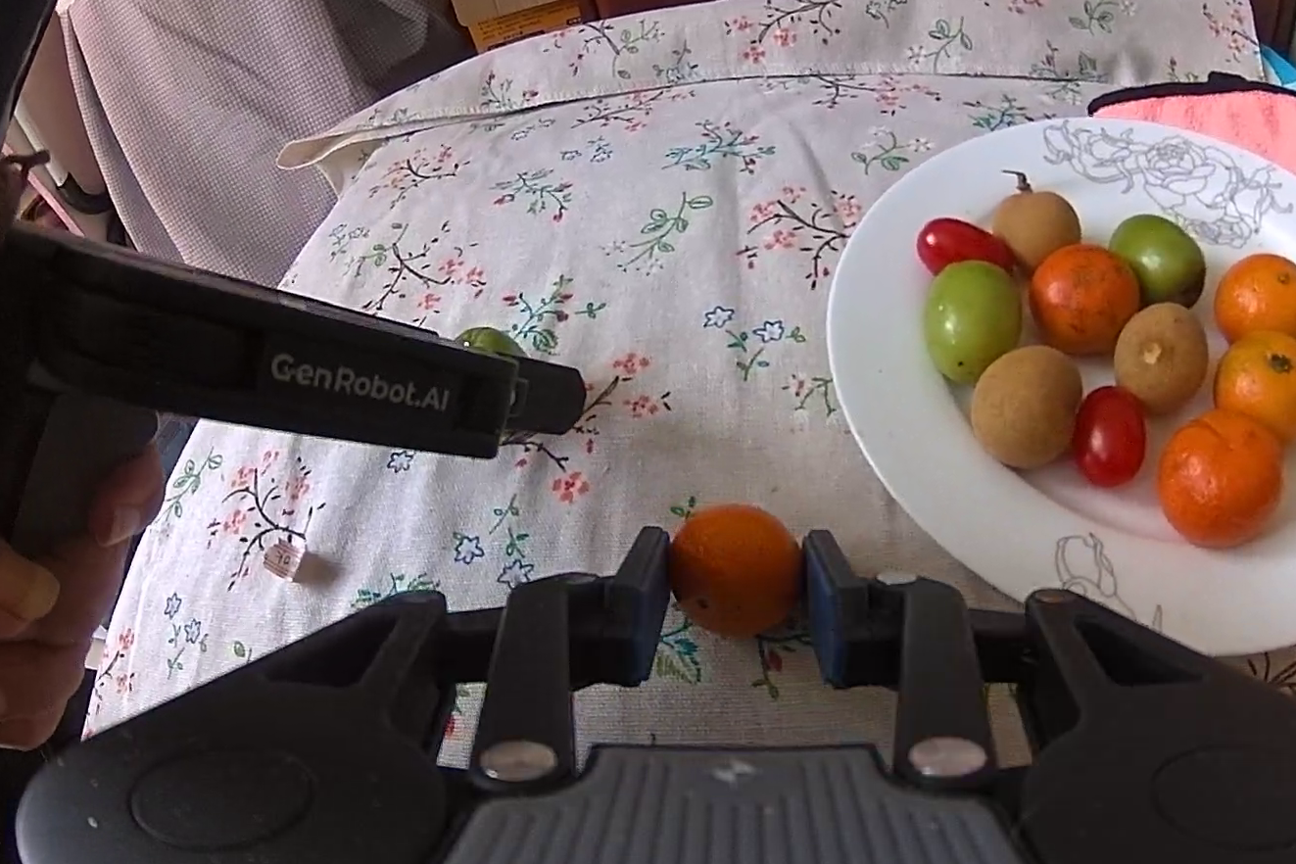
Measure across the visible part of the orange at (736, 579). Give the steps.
Physical size: about 2.5 cm
Edges: (736, 504), (736, 636)
Apparent size = 636 - 504 = 132 px
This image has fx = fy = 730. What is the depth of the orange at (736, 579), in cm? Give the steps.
Distance from the camera = focal length * physical size / apparent size = 730 * 2.5 / 132 = 13.8 cm
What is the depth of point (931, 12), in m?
0.328
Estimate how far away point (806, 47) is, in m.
0.340
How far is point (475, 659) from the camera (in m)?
0.087
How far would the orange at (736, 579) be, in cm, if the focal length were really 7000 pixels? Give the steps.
Distance from the camera = focal length * physical size / apparent size = 7000 * 2.5 / 132 = 132.6 cm
